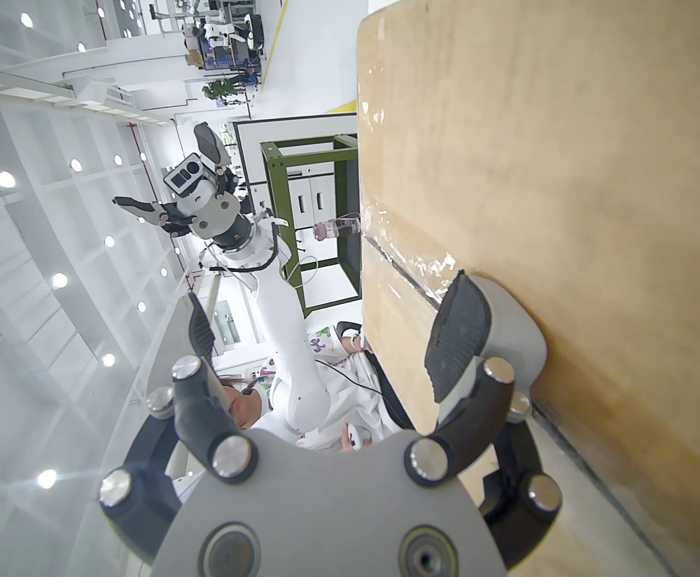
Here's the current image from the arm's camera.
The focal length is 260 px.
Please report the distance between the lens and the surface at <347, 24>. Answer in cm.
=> around 168.8 centimeters
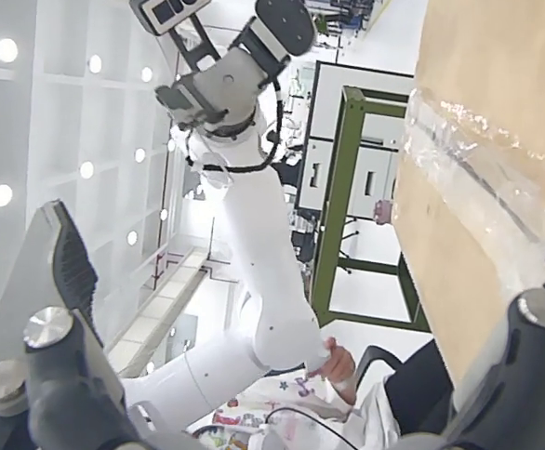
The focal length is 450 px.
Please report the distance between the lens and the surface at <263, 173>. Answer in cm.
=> around 51.6 centimeters
